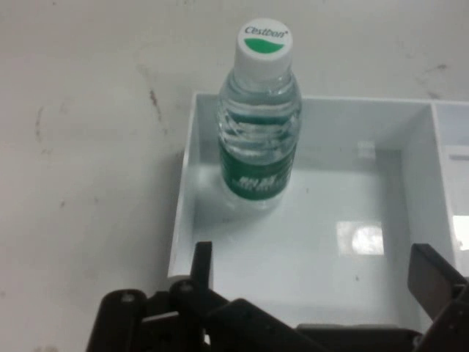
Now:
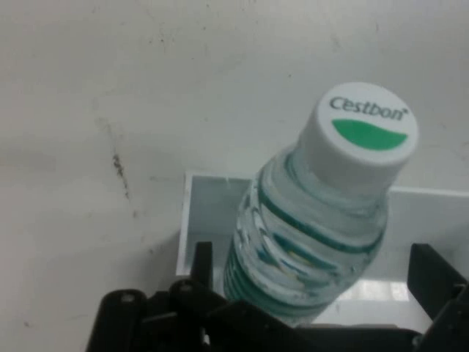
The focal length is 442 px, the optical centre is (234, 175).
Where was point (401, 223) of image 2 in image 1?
[356, 126]
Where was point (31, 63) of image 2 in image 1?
[88, 26]
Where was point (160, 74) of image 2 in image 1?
[182, 28]
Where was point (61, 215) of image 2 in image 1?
[116, 132]
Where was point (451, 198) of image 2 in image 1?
[387, 103]
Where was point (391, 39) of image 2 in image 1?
out of view
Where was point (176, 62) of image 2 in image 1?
[195, 17]
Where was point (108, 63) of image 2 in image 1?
[144, 22]
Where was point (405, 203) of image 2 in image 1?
[354, 109]
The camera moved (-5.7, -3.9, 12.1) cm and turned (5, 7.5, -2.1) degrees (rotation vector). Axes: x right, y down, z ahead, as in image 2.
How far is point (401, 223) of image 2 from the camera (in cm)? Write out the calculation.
Match in image 1: (356, 126)
Lens distortion: small
Without the rotation = (356, 126) rotated by (-5, -7.5, 2.1) degrees = (296, 169)
Disparity in x = 296 - 401 = -105 px
Pixels from centre = 296 - 234 = 62 px
Depth = (focal length · move right - pixels from centre · move ahead) / disparity = (442 · (-5.7) - 62 · 12.1) / (-105) = (-2519.4 - 750.2) / (-105) = -3269.6 / (-105) = 31.1 cm
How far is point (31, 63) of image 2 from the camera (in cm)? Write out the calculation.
Match in image 1: (88, 26)
Lens distortion: small
Without the rotation = (88, 26) rotated by (-5, -7.5, 2.1) degrees = (31, 55)
Disparity in y = 55 - 63 = -8 px, too small to triangulate
Depth by eye ≈ 39.7 cm
